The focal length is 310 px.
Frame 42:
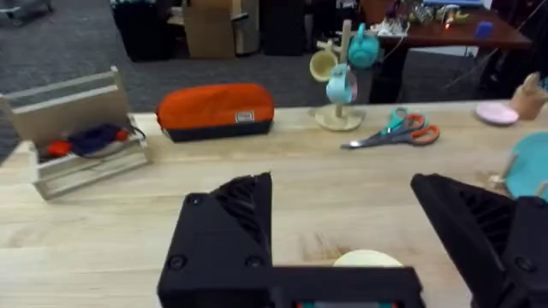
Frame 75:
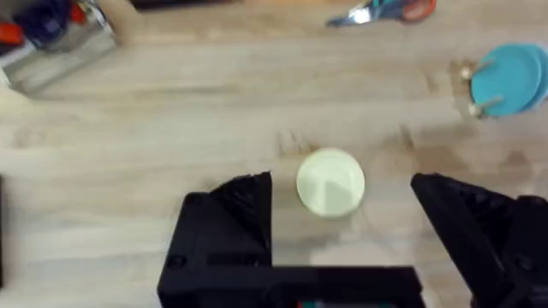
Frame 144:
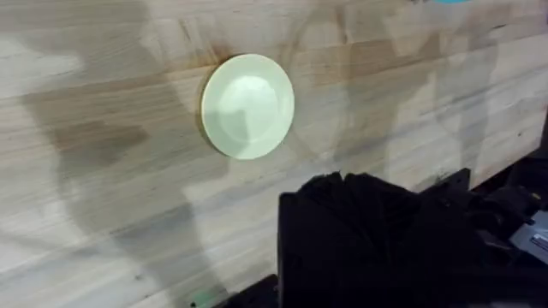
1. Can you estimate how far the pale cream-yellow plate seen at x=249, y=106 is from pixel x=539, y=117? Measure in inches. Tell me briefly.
Close to 34.8 inches.
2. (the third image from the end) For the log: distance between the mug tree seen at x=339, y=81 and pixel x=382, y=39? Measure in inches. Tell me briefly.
roughly 38.3 inches
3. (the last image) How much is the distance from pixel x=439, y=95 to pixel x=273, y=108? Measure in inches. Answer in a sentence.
I get 13.8 inches.
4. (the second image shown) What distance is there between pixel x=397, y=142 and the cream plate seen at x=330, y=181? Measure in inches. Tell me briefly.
Straight line: 5.5 inches.
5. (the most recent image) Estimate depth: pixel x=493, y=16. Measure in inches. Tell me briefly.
Roughly 22.7 inches.
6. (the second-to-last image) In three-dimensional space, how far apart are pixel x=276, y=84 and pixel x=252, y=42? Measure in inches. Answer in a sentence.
My estimate is 3.6 inches.
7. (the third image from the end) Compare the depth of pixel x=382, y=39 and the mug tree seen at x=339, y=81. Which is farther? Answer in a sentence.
That's pixel x=382, y=39.
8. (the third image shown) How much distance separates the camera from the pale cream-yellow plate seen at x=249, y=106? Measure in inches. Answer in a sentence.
Its depth is about 13.6 inches.
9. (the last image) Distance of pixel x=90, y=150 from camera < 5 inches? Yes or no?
No.
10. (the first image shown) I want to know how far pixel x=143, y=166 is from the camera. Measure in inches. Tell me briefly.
23.2 inches.
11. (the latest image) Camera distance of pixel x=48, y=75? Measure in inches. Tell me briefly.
Maybe 9.7 inches.
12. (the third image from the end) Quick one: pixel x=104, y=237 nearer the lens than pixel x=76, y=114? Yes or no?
Yes.
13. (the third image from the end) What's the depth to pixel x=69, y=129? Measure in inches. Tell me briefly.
Roughly 22.9 inches.
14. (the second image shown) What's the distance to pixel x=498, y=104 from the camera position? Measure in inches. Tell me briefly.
20.2 inches, roughly.
